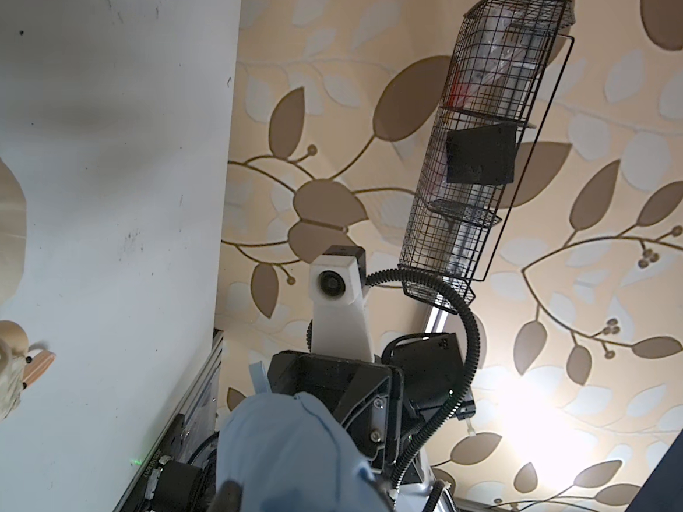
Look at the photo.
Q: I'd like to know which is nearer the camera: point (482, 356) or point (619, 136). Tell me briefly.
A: Of point (482, 356) and point (619, 136), nearest the camera position is point (619, 136).
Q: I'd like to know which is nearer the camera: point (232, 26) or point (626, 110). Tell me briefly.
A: Of point (232, 26) and point (626, 110), nearest the camera position is point (232, 26).
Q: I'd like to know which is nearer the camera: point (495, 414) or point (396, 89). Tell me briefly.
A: Of point (495, 414) and point (396, 89), nearest the camera position is point (396, 89).
